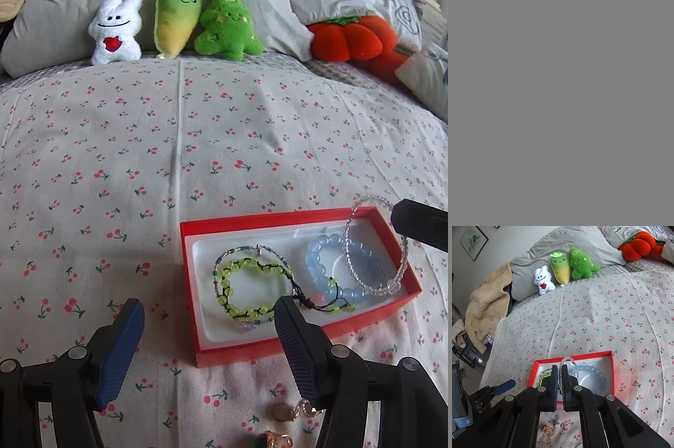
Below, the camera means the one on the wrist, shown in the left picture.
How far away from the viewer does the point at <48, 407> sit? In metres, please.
Depth: 0.117 m.
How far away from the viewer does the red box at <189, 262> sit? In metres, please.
Depth: 0.172 m.
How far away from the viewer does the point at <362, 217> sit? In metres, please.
Depth: 0.213 m.
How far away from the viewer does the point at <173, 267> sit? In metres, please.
Depth: 0.209 m.
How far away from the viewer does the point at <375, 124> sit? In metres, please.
Depth: 0.388 m.
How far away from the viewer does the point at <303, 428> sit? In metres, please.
Depth: 0.136 m.
